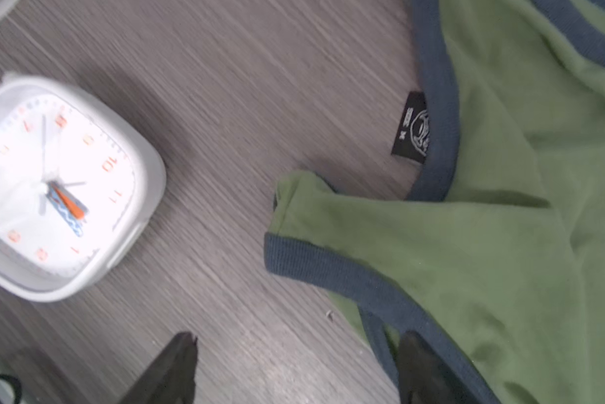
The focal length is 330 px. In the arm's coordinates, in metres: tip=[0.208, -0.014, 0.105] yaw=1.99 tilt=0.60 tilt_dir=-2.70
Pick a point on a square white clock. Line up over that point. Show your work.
Square white clock: pixel (43, 189)
Where the gripper would land: (286, 284)
Gap right in the picture ≈ -0.123 m
Gap up in the picture ≈ 0.050 m
Picture right, in the arm's axes = (cos(yaw), sin(yaw)) = (cos(1.99), sin(1.99)) = (-0.407, 0.913)
Picture up, in the arm's axes = (-sin(yaw), cos(yaw)) = (-0.913, -0.407)
Move = gap right * picture right + gap up * picture up = -0.123 * (-0.407, 0.913) + 0.050 * (-0.913, -0.407) = (0.004, -0.133) m
New position = tip + move = (0.208, -0.014) + (0.004, -0.133) = (0.212, -0.147) m
Length of the move = sqrt(0.004^2 + (-0.133)^2) = 0.133 m
Lined up before the move (within 0.02 m)? 0.133 >= 0.02, so no
